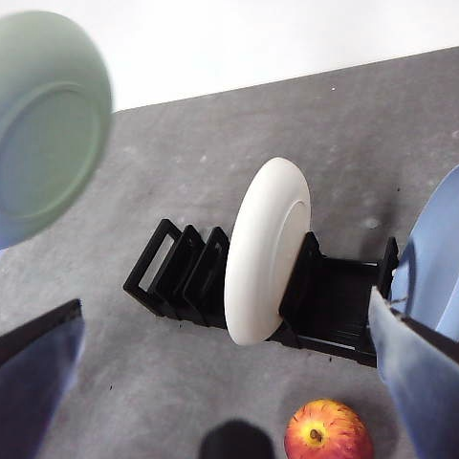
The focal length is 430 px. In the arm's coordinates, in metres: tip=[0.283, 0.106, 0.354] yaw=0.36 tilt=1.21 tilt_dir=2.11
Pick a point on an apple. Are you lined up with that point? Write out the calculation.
Apple: at (325, 429)
Spot straight below the gripper: below the picture
Gap right in the picture ~ -0.034 m
Gap up in the picture ~ 0.066 m
Picture right, in the arm's axes = (cos(yaw), sin(yaw)) = (cos(0.36), sin(0.36)) = (0.936, 0.352)
Picture up, in the arm's axes = (-sin(yaw), cos(yaw)) = (-0.352, 0.936)
Move = gap right * picture right + gap up * picture up = -0.034 * (0.936, 0.352) + 0.066 * (-0.352, 0.936) = (-0.055, 0.050) m
Goal = tip + move = (0.283, 0.106) + (-0.055, 0.050) = (0.228, 0.156) m
Length of the move = sqrt((-0.055)**2 + 0.050**2) = 0.074 m
Lined up (within 0.02 m)? 0.074 >= 0.02, so no
